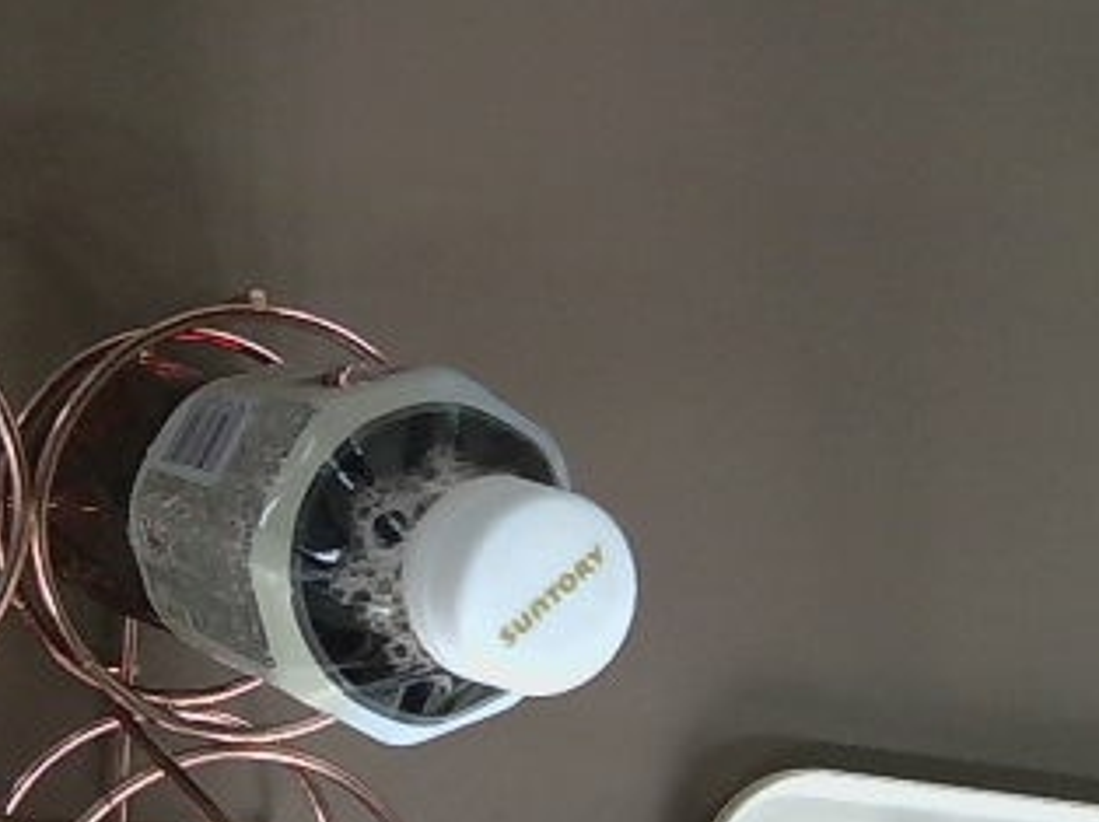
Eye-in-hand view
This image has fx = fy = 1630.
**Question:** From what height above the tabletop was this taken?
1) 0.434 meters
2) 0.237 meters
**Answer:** 1)

